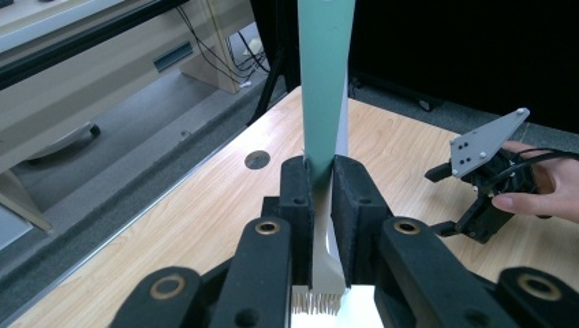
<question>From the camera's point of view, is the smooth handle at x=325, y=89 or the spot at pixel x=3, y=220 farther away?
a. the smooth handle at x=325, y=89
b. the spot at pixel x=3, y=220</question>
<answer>b. the spot at pixel x=3, y=220</answer>
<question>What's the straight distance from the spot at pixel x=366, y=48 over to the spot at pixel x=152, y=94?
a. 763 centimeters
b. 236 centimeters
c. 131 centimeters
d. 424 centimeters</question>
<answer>c. 131 centimeters</answer>
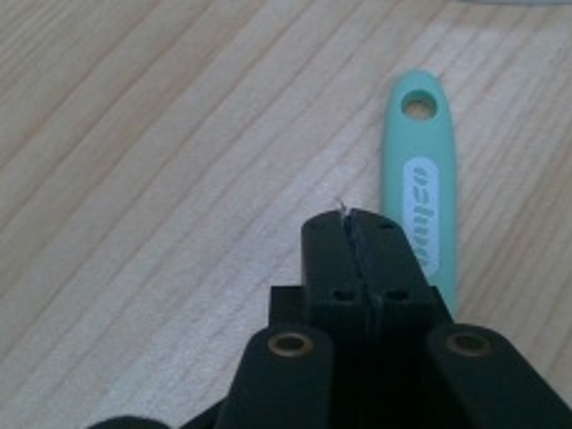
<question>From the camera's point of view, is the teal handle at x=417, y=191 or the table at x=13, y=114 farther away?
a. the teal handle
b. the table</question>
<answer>b. the table</answer>
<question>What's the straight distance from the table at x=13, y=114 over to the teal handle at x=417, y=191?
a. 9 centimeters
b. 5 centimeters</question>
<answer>a. 9 centimeters</answer>
